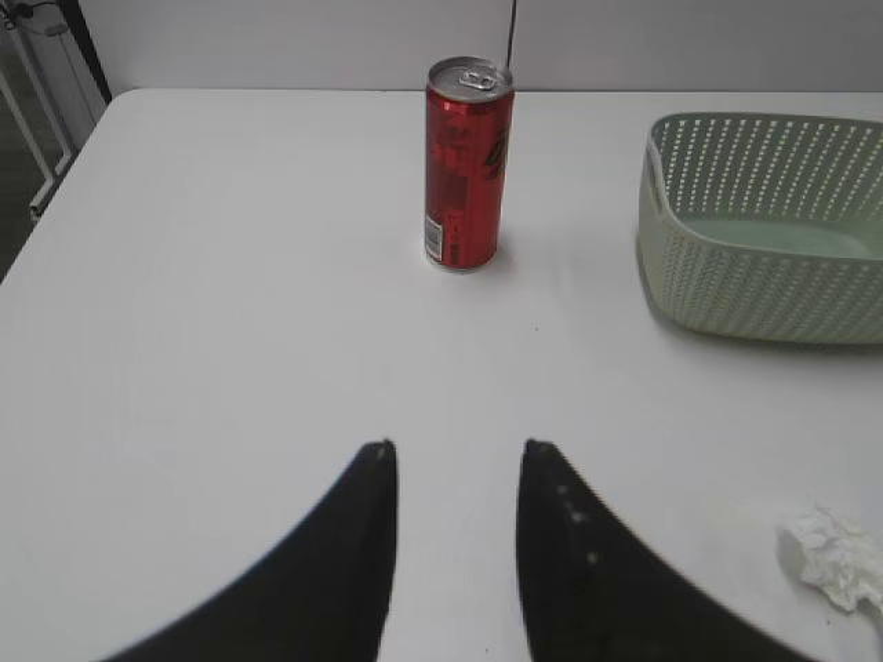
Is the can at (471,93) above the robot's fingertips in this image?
yes
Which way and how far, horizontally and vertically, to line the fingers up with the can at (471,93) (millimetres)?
right: 12 millimeters; up: 53 millimeters
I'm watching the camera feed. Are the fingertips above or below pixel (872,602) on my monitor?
above
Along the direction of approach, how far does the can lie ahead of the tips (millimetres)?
338 millimeters
